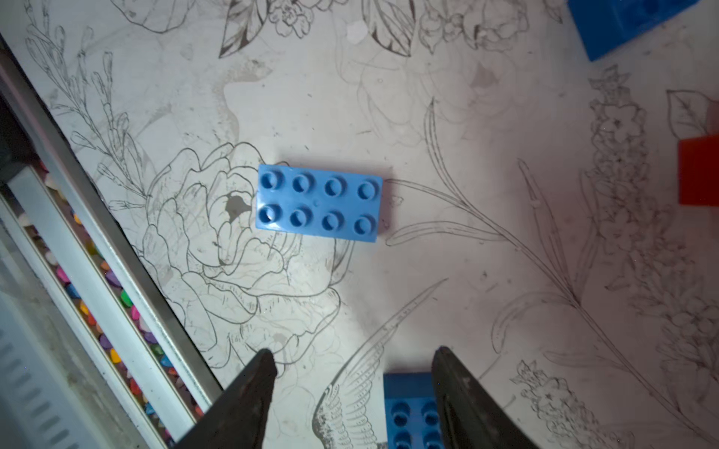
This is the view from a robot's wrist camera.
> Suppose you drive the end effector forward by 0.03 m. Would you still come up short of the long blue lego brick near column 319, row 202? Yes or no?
Yes.
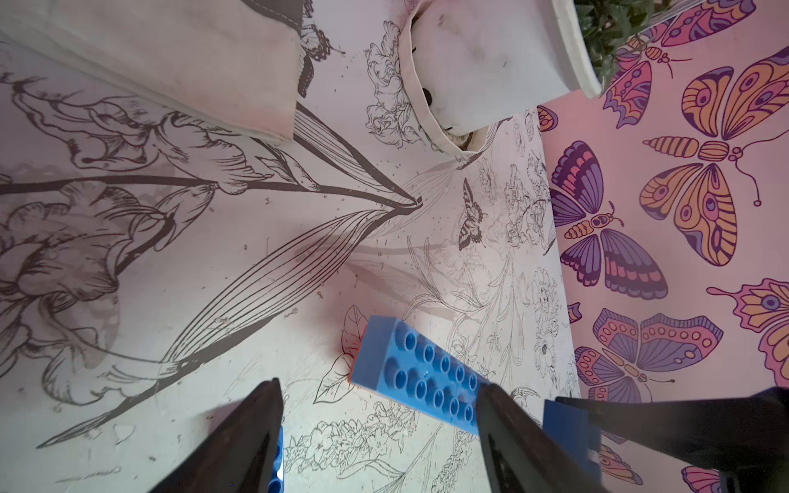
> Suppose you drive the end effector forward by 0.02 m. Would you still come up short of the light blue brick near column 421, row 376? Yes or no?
Yes.
